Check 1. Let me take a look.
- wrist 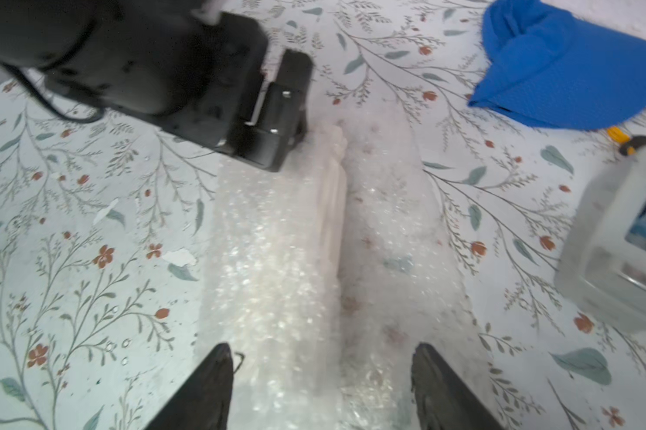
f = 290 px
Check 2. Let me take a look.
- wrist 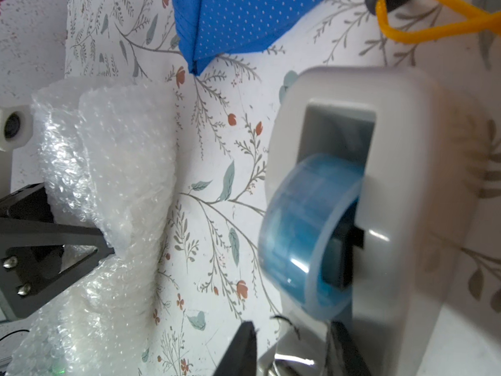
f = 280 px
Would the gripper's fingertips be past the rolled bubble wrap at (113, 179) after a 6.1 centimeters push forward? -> no
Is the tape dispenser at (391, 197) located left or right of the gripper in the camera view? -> right
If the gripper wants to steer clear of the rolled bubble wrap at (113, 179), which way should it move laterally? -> right
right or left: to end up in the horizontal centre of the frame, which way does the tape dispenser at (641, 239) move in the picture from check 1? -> left
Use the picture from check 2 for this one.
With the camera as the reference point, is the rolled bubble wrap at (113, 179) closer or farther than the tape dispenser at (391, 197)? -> farther
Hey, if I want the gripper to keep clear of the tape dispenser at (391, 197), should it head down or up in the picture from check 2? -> down
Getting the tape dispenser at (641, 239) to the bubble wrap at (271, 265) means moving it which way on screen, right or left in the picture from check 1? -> left
